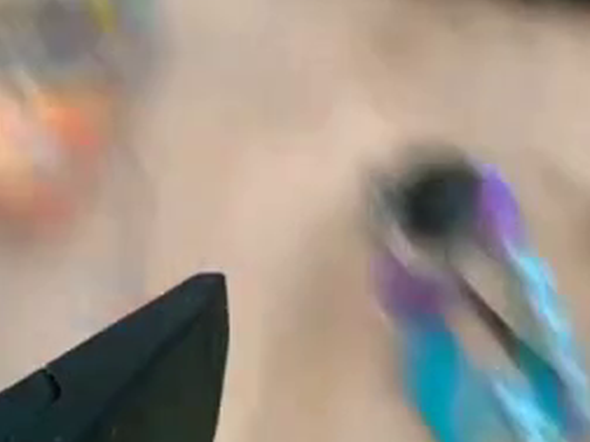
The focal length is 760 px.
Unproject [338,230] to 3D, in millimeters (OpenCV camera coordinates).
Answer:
(28, 5, 472)

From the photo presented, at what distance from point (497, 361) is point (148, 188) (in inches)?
9.29

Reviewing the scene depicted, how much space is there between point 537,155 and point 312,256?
0.183 m

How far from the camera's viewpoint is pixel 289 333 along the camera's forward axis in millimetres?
426

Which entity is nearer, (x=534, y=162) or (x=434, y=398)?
(x=434, y=398)

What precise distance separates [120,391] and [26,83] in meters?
0.439

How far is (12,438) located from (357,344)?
367 mm

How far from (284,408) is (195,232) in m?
0.123

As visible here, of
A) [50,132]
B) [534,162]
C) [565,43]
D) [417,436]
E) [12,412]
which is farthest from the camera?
[565,43]

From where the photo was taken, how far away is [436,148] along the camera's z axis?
20.43 inches

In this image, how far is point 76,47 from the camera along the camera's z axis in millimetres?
487

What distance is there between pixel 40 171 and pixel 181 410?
38.6 centimetres

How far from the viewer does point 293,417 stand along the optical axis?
39.7 centimetres

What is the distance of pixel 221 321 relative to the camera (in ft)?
0.334

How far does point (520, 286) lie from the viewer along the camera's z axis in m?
0.443

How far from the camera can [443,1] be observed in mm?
625

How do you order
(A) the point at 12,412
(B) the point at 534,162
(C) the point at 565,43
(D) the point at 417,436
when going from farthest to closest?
(C) the point at 565,43 > (B) the point at 534,162 > (D) the point at 417,436 > (A) the point at 12,412

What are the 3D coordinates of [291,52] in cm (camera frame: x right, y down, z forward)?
(-0.2, -12.9, 57.3)

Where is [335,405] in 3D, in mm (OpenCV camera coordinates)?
(22, 95, 402)

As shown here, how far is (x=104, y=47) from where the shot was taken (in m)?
0.499

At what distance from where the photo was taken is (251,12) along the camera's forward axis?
1.964 feet

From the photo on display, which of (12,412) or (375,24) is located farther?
(375,24)

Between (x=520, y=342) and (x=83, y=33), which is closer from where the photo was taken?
(x=520, y=342)
